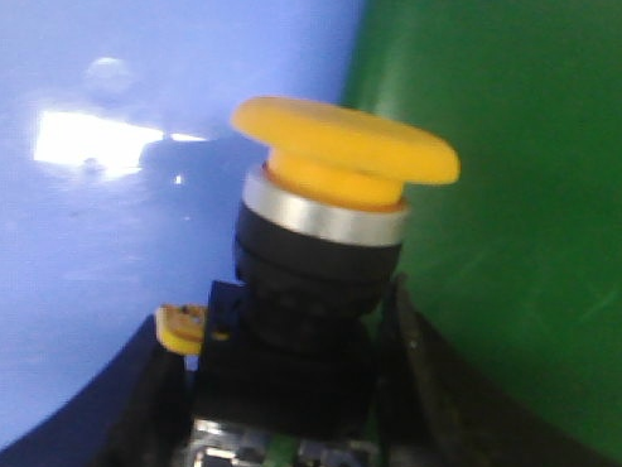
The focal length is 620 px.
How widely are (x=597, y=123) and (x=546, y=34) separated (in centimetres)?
2.7

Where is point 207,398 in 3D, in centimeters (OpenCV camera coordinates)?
(-1.7, 2.8, 10.4)

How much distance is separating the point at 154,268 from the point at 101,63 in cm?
7.2

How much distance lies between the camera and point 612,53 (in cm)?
16.3

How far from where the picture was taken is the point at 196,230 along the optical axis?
217 millimetres

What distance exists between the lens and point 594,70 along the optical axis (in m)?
0.163

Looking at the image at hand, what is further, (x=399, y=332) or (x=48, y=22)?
(x=48, y=22)

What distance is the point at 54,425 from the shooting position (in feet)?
0.267

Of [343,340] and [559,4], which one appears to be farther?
[559,4]

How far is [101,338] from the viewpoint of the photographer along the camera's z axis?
0.706 feet

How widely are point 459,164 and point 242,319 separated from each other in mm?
80

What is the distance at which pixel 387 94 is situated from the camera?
0.156m

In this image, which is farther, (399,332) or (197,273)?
(197,273)

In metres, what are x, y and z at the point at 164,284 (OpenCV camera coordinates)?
(-0.052, 0.018, 0.217)

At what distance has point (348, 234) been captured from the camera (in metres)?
0.100

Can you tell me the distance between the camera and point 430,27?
155 millimetres

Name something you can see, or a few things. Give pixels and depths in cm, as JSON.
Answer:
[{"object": "green belt", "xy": [558, 191], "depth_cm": 16.5}, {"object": "button", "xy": [305, 255], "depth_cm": 10.0}]
